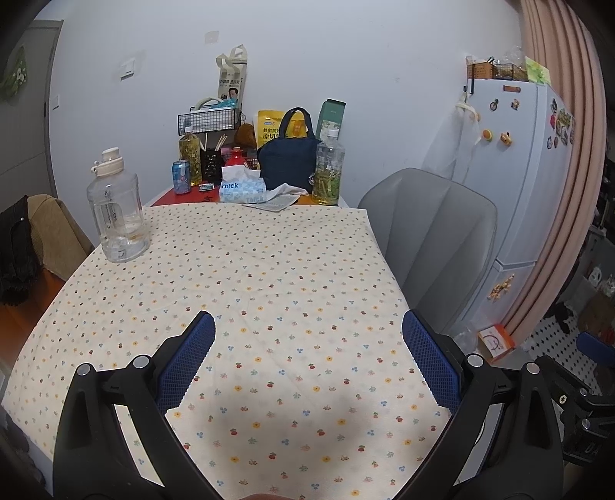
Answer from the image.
closest between the point at [173, 236] and the point at [376, 180]:
the point at [173, 236]
more remote of the point at [238, 284] and the point at [409, 128]:
the point at [409, 128]
lens-to-point at [346, 216] distance:
656 millimeters
the point at [449, 312] depth:
525 millimeters
the point at [397, 184] depth from viewpoint:
742 millimeters
estimated 3D distance, the point at [346, 216] to the point at [449, 312]:
391 millimeters
